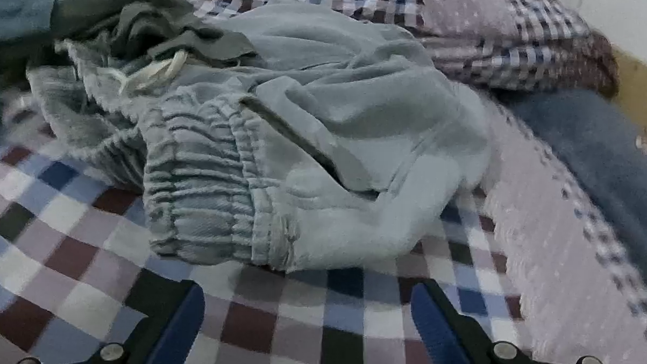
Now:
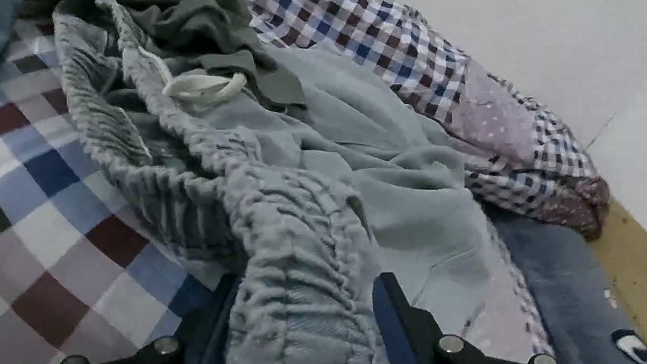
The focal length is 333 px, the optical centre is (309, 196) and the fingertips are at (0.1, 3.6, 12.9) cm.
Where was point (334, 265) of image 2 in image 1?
[232, 155]
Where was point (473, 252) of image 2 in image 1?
[456, 122]
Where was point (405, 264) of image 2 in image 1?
[385, 149]
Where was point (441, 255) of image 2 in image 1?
[423, 132]
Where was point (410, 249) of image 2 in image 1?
[386, 135]
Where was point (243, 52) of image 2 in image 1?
[185, 33]
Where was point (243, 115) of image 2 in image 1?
[196, 80]
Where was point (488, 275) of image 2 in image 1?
[485, 141]
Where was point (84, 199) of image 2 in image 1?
[86, 183]
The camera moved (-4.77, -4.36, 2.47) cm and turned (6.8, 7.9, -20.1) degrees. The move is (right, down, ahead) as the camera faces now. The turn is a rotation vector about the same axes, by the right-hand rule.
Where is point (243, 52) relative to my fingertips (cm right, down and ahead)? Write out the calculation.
Match in image 1: (185, 33)
Lens distortion: too large to triangulate
Depth by eye ≈ 25.3 cm
Right of the camera ≈ -5.5 cm
Down from the camera ≈ -11.8 cm
From the fingertips = (right, down, depth) - fingertips = (-5.5, -11.8, 25.3) - (0.1, 3.6, 12.9) = (-5.6, -15.4, 12.4) cm
Between the fingers? no
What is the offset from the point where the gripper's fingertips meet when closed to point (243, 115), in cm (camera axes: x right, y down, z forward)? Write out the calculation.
Match in image 1: (196, 80)
Lens distortion: too large to triangulate
Depth by eye ≈ 23.0 cm
Right of the camera ≈ -4.7 cm
Down from the camera ≈ -5.7 cm
From the fingertips = (right, down, depth) - fingertips = (-4.7, -5.7, 23.0) - (0.1, 3.6, 12.9) = (-4.8, -9.3, 10.1) cm
Between the fingers? no
